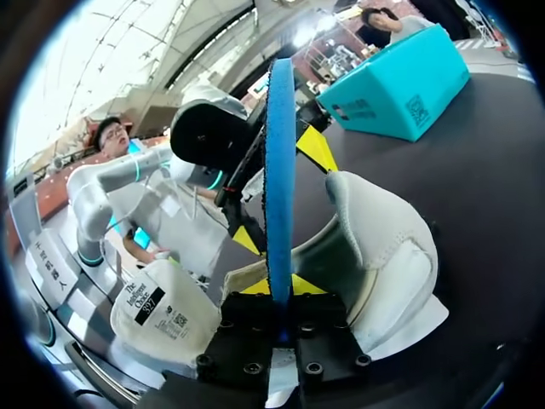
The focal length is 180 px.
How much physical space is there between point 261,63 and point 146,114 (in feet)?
14.767

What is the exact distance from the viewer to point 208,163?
0.592ft

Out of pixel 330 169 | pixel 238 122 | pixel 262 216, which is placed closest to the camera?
pixel 330 169

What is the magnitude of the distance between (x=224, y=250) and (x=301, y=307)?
2.056ft

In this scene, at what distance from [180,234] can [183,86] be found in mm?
6415

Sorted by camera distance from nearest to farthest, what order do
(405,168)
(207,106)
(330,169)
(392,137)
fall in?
(330,169) → (207,106) → (405,168) → (392,137)

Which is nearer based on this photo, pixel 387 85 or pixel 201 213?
pixel 387 85

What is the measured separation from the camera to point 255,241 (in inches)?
6.22

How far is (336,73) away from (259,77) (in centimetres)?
336.1

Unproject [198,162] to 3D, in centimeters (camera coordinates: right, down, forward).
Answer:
(-9.2, -5.1, 17.3)

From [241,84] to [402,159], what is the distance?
7351 mm

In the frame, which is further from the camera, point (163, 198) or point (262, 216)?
point (163, 198)

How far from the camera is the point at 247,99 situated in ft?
19.332

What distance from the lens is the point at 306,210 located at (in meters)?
0.364

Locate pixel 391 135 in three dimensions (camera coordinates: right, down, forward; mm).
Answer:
(205, -142, 280)

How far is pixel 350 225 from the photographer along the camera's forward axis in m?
0.077

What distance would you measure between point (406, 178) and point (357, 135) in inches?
10.65

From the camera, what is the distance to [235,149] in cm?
18.5

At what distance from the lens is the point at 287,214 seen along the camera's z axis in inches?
2.46

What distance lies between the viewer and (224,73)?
191.92 inches

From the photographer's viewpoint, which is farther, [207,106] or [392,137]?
[392,137]

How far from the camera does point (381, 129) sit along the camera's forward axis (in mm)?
298

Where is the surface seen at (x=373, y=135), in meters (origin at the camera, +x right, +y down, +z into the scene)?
(0.203, -0.168, 0.348)
